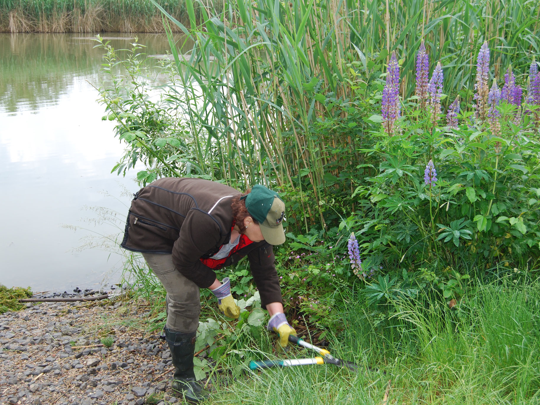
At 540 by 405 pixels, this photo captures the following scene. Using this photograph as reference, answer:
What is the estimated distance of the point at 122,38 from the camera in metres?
16.3

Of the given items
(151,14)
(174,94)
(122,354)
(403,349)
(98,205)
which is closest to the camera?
(403,349)

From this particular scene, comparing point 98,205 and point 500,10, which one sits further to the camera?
point 98,205

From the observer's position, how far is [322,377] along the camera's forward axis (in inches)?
88.4

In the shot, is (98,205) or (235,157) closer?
(235,157)

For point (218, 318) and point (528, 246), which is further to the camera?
point (218, 318)

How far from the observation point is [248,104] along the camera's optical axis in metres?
3.31

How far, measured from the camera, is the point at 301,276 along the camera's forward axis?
2.97 meters

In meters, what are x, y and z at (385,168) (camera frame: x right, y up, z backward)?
(0.59, 0.17, -2.32)

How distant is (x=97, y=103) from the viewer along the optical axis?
924 cm

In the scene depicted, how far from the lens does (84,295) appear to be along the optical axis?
4.14 meters

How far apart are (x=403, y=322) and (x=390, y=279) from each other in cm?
25

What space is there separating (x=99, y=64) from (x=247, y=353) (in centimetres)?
1199

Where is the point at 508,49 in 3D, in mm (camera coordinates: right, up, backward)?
(1945, 1244, -3749)

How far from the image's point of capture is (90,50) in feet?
48.9

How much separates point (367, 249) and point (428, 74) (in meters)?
1.18

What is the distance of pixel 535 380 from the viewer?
1.88 metres

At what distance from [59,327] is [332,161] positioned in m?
2.36

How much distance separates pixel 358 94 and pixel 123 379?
2310 millimetres

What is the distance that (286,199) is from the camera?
322cm

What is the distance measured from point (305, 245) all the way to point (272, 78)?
120 cm

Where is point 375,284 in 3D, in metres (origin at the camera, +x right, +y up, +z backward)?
(0.55, -0.43, -2.38)

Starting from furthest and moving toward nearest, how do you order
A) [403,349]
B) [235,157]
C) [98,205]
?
[98,205]
[235,157]
[403,349]
